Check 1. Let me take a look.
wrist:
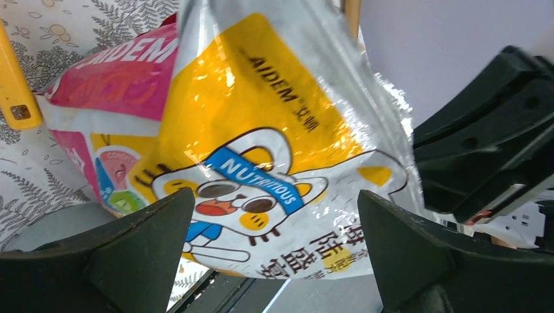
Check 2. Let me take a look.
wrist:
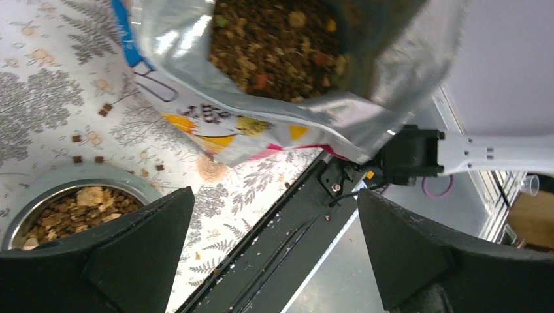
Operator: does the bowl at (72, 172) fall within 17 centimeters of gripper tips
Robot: No.
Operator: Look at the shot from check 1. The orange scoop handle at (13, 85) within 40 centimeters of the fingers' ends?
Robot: Yes.
